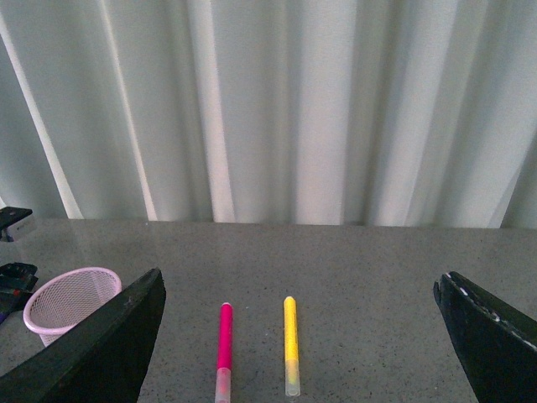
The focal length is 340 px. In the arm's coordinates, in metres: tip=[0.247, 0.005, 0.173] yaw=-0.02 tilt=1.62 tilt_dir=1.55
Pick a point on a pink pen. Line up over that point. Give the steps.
Pink pen: pixel (224, 388)
Where the gripper would land: below the picture
Gap right in the picture ≈ -0.063 m
Gap up in the picture ≈ 0.145 m
Picture right, in the arm's axes = (cos(yaw), sin(yaw)) = (cos(-0.02), sin(-0.02)) = (1.000, -0.020)
Picture up, in the arm's axes = (-sin(yaw), cos(yaw)) = (0.020, 1.000)
Move = gap right * picture right + gap up * picture up = -0.063 * (1.000, -0.020) + 0.145 * (0.020, 1.000) = (-0.060, 0.146) m
Target = tip + move = (0.247, 0.005) + (-0.060, 0.146) = (0.187, 0.151) m
Distance to move = sqrt((-0.060)^2 + 0.146^2) = 0.158 m
Lined up already (within 0.02 m)? 0.158 >= 0.02, so no
